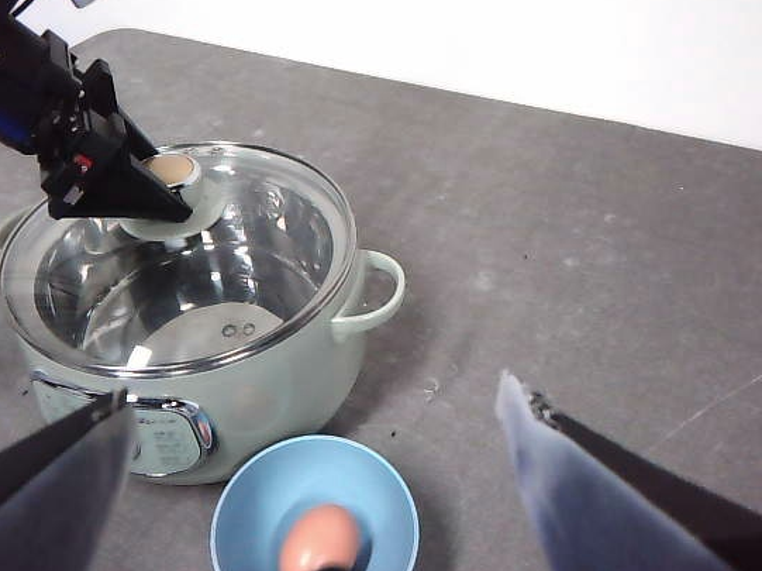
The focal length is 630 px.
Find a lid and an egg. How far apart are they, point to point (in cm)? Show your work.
Lid: at (186, 285), depth ≈ 52.3 cm
Egg: at (319, 544), depth ≈ 37.8 cm
Offset across the image ≈ 18.8 cm
Depth offset = 52.3 − 37.8 = 14.5 cm
Straight-line distance = √(offset across the image² + depth offset²) = √(18.8² + 14.5²) = 23.7 cm
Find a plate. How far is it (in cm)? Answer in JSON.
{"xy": [234, 511], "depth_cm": 38.6}
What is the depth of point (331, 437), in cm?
40.7
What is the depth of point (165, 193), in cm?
38.5
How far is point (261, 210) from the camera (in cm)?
49.9
